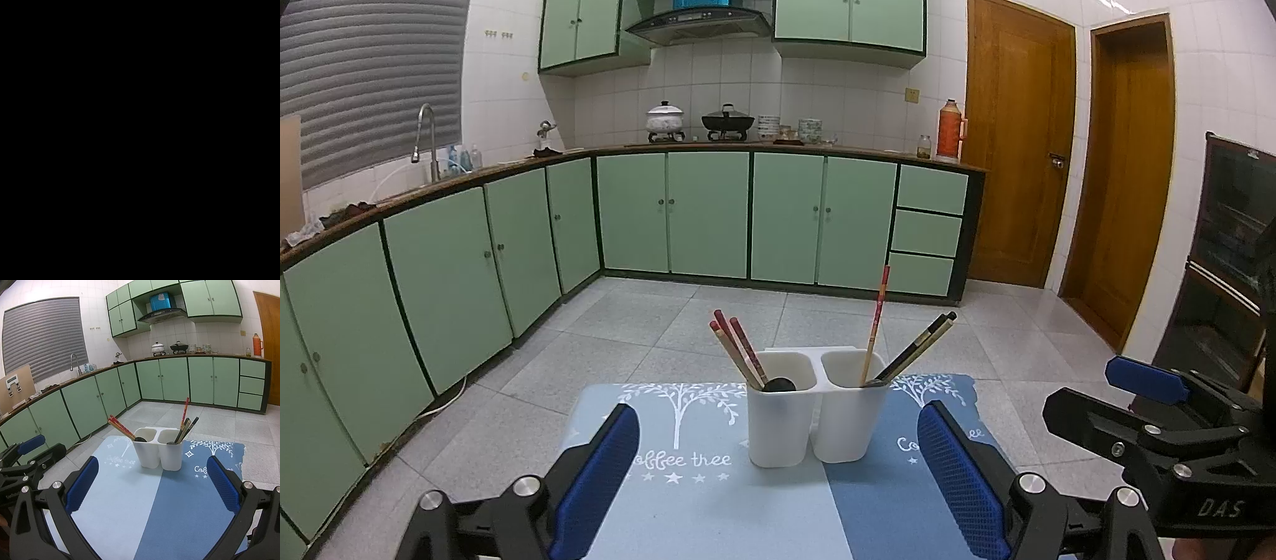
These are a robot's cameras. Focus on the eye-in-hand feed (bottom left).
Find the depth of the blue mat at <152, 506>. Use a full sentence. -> The camera is separated from the blue mat at <152, 506> by 30.3 cm.
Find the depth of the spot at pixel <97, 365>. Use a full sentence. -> The camera is separated from the spot at pixel <97, 365> by 217.9 cm.
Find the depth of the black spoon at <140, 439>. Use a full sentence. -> The camera is separated from the black spoon at <140, 439> by 38.3 cm.
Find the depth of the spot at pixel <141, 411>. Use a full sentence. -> The camera is separated from the spot at pixel <141, 411> by 211.5 cm.
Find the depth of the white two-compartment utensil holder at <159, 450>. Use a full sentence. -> The camera is separated from the white two-compartment utensil holder at <159, 450> by 37.2 cm.
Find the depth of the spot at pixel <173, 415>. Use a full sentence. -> The camera is separated from the spot at pixel <173, 415> by 179.3 cm.
